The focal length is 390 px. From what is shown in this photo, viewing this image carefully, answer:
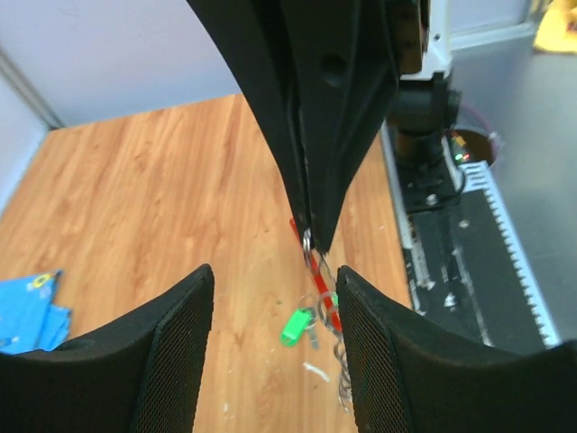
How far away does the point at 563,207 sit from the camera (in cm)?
47.9

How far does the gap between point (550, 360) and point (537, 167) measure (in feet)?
1.900

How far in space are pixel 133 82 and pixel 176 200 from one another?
0.358 metres

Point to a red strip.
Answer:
(318, 278)

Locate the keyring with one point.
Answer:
(306,242)

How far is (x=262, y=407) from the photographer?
41.2cm

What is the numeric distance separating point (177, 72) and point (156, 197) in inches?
12.32

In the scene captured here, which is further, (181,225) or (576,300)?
(181,225)

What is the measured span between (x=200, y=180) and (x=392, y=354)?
23.85 inches

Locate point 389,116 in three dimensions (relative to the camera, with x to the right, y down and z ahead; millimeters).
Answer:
(123, -123, 485)

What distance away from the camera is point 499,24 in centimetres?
72.1

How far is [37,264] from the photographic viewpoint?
614 millimetres

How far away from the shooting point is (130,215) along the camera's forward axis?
2.086 feet

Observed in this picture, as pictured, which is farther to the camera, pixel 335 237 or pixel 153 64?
pixel 153 64

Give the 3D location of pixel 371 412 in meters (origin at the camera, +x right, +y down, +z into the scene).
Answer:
(0.019, 0.044, 0.087)

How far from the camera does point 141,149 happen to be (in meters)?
0.740

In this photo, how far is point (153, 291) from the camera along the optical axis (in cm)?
53.4

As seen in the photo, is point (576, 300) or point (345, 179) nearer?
point (345, 179)

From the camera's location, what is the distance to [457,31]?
28.91 inches
